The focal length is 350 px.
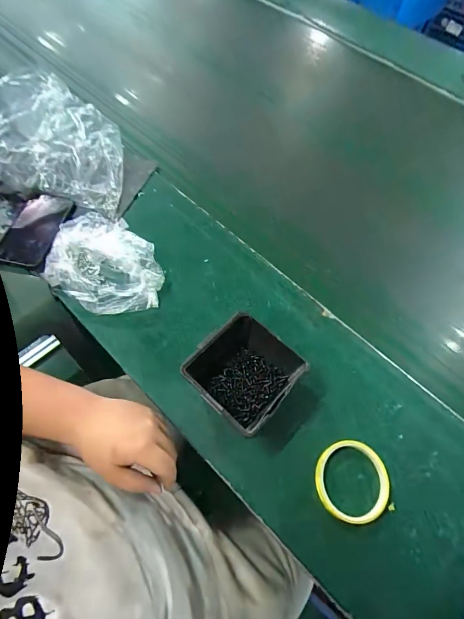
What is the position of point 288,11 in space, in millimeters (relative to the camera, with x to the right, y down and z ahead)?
(202, -1059, 1232)

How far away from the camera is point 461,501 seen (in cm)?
42.7

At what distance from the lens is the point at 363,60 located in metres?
1.18

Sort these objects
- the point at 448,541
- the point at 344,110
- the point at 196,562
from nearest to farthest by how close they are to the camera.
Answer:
the point at 448,541 < the point at 196,562 < the point at 344,110

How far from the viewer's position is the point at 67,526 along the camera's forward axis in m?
0.32

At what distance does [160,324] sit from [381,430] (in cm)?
34.4

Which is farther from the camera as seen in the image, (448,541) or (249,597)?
(249,597)

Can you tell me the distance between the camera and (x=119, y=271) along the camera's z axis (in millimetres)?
547

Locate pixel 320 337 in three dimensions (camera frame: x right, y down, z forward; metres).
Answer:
(0.135, 0.043, 0.526)

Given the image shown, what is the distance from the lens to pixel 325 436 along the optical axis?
0.45 metres

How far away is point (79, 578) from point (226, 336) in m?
0.29

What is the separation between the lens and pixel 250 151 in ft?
5.33

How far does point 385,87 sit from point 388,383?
3.971 feet

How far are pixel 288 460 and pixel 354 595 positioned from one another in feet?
0.48

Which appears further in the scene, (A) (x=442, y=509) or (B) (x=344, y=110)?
(B) (x=344, y=110)

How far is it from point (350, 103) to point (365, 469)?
1353 mm

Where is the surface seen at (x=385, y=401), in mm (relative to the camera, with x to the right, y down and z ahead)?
(215, 128, 485)

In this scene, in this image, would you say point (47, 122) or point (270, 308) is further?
point (47, 122)

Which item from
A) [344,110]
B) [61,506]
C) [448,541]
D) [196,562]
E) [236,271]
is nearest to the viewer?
[61,506]

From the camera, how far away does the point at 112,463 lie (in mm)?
373

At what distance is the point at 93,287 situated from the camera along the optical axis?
517mm

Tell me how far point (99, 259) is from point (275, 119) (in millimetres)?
1179

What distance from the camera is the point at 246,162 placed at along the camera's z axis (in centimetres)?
170.4
